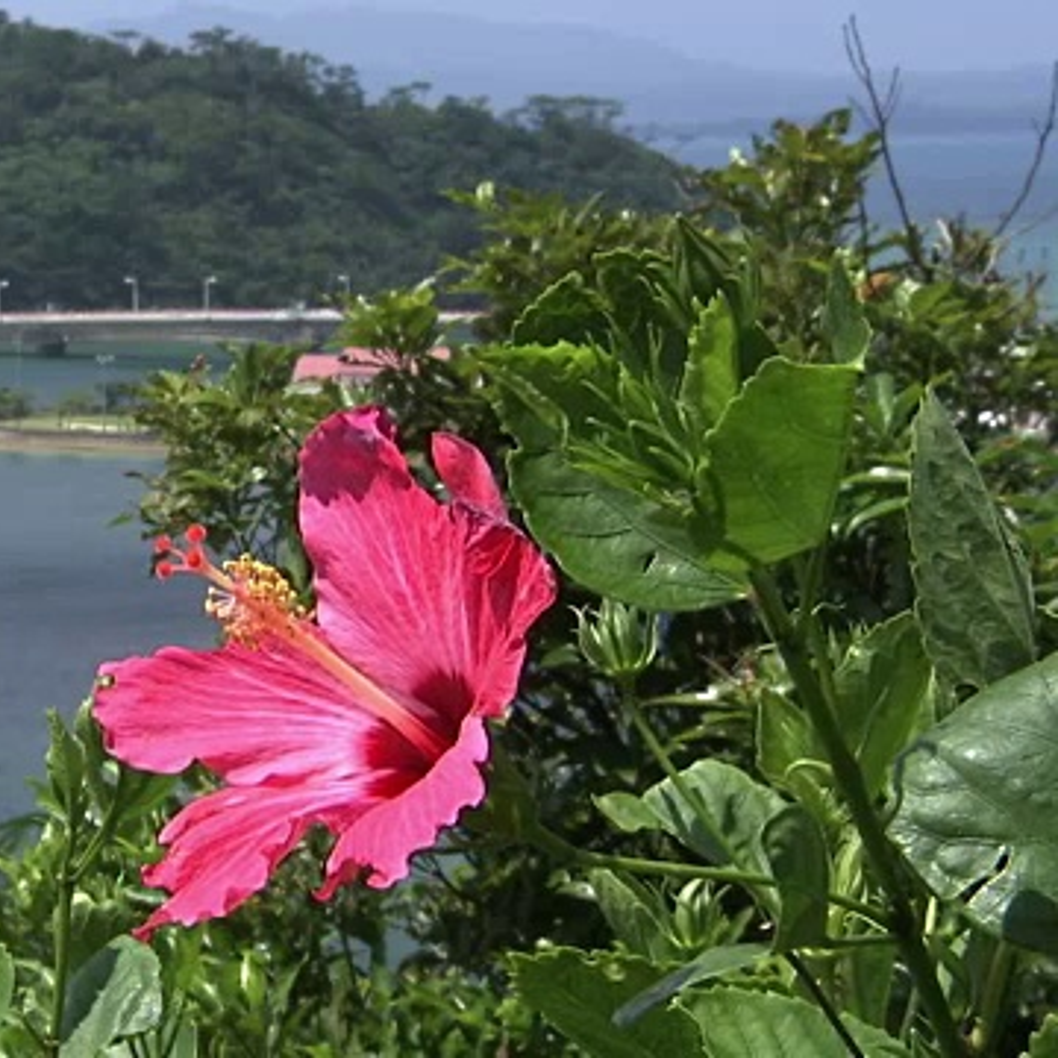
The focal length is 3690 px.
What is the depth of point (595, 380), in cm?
80.1
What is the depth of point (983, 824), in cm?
76.5
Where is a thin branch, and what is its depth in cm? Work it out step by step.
Position in the image: (883, 130)
Edge pixels: (853, 19), (924, 271)
Size in pixels = sqrt((924 - 853)^2 + (271 - 19)^2) = 262 px
Real size: about 13.2 cm
Distance = focal length * real size / size in pixels = 3690 * 13.2 / 262 = 185.9 cm
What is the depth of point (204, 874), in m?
0.86
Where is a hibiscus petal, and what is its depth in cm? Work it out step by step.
Position in the image: (418, 571)
Edge pixels: (327, 421), (501, 709)
Size in pixels = sqrt((501 - 327)^2 + (709 - 421)^2) = 336 px
Real size: about 8.0 cm
Distance = focal length * real size / size in pixels = 3690 * 8.0 / 336 = 87.9 cm
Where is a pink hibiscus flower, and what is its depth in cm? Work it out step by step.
Position in the image: (336, 674)
Edge pixels: (148, 933), (483, 462)
Size in pixels = sqrt((483 - 148)^2 + (933 - 462)^2) = 578 px
Real size: about 13.7 cm
Distance = focal length * real size / size in pixels = 3690 * 13.7 / 578 = 87.5 cm
